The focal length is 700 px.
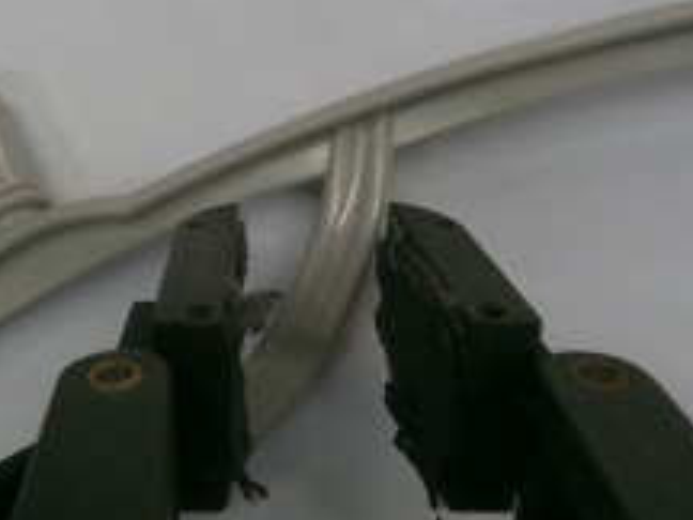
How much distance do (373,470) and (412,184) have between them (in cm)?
4.7

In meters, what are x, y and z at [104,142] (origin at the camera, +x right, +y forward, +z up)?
(-0.044, 0.120, 0.021)

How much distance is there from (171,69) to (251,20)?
0.66 inches

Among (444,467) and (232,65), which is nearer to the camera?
(444,467)

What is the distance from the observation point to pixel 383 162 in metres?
0.111

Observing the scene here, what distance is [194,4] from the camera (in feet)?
0.400

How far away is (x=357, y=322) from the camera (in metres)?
0.117

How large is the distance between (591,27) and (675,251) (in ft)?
0.125

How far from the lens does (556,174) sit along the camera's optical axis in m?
0.119

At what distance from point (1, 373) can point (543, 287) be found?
0.093 meters

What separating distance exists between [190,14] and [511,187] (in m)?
0.064

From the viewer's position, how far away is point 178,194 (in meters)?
0.097

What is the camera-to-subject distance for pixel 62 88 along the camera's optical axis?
0.121m

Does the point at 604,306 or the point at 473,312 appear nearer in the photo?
the point at 473,312

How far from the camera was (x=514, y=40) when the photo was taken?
121 millimetres

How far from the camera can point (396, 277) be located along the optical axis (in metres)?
0.088

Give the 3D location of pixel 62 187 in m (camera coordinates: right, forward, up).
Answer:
(-0.051, 0.120, 0.013)

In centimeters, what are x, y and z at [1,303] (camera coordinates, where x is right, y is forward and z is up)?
(-5.8, 11.2, -0.7)

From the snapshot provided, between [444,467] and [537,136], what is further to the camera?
[537,136]

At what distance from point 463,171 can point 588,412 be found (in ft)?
0.201

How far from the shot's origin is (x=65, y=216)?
0.357 ft
